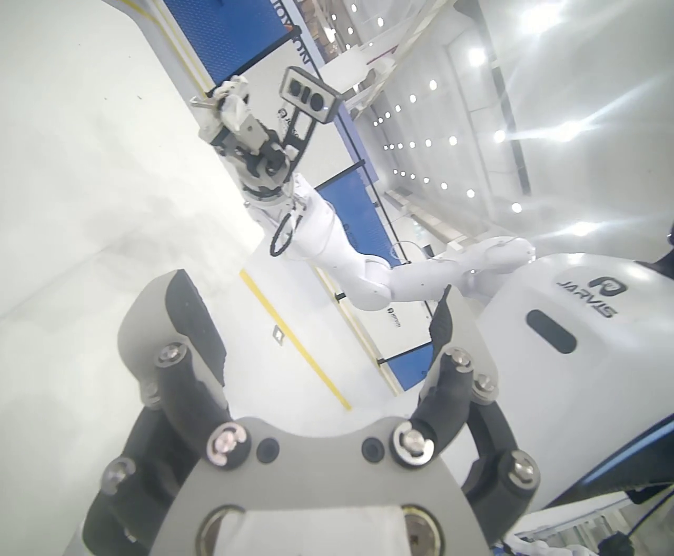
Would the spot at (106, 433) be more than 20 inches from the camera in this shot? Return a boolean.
False
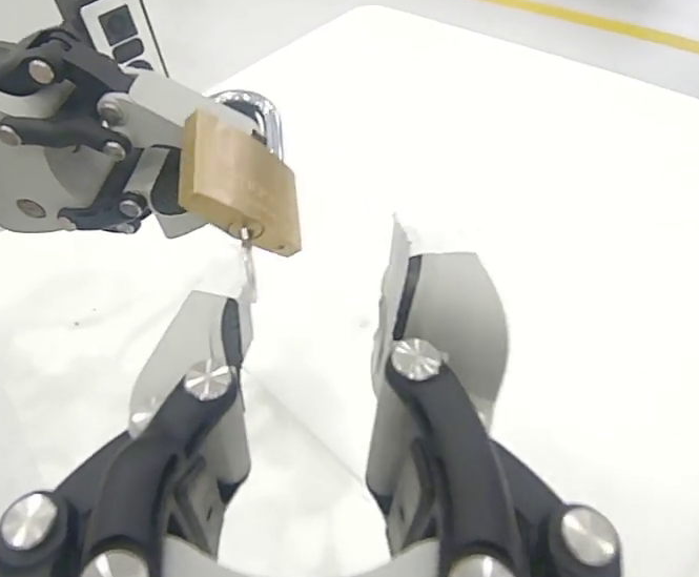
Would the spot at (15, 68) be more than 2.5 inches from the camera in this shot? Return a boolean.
True
